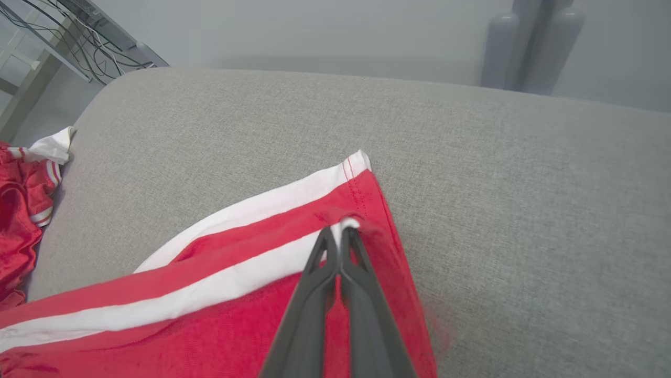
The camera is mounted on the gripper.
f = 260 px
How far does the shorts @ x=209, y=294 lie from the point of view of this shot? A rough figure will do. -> Close to 19 cm.
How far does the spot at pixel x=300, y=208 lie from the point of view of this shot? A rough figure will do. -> Close to 21 cm.
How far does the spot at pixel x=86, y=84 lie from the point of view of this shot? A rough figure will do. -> Close to 139 cm.
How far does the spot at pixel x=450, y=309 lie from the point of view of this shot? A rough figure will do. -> Close to 16 cm.
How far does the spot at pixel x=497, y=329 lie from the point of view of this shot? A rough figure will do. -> Close to 15 cm.
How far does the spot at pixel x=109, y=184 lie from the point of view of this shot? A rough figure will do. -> Close to 31 cm.
